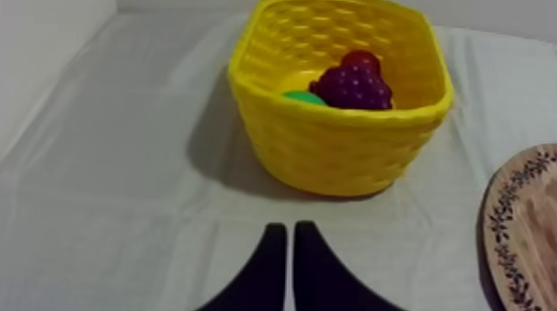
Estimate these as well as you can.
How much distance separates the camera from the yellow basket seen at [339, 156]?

32.0 cm

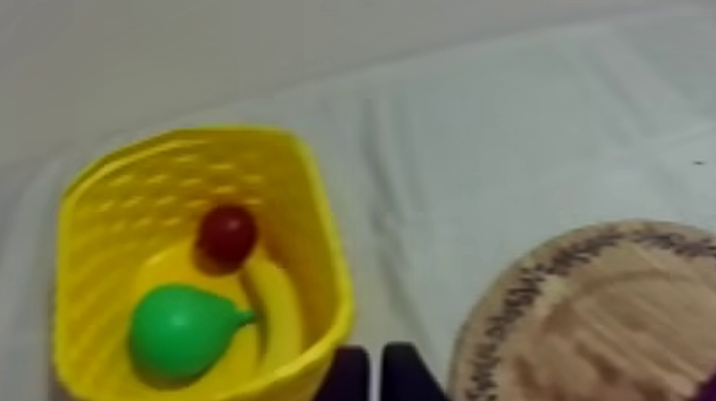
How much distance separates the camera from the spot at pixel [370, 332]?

51.6 cm

